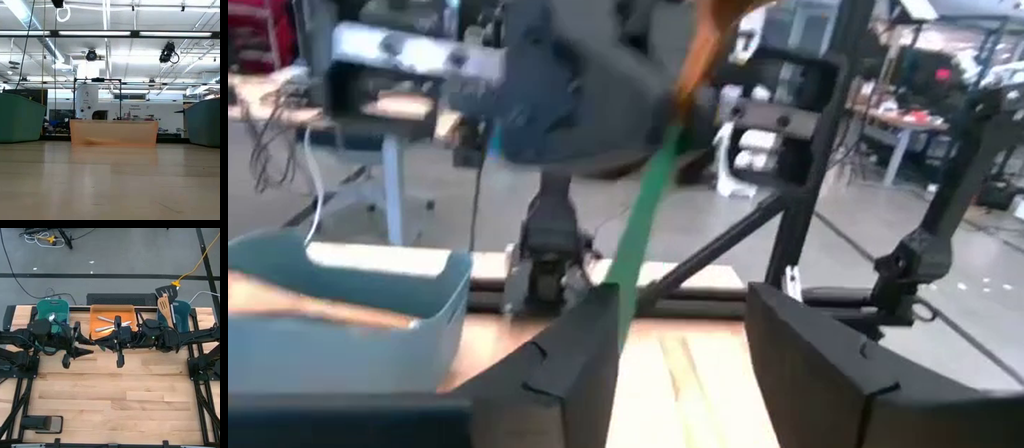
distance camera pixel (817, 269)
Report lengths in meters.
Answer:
From the viewpoint of this photo, pixel (817, 269) is 3.03 metres away.
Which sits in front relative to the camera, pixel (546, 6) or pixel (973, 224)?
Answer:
Checking pixel (546, 6) against pixel (973, 224), the one with less depth is pixel (546, 6).
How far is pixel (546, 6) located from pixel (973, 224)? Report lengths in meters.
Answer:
The distance separating pixel (546, 6) and pixel (973, 224) is roughly 5.62 metres.
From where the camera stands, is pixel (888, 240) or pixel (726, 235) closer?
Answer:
Looking at pixel (888, 240) and pixel (726, 235), the camera sits closer to pixel (726, 235).
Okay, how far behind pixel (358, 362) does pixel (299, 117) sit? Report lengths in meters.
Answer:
Pixel (299, 117) sits deeper in the scene than pixel (358, 362), by 1.35 metres.
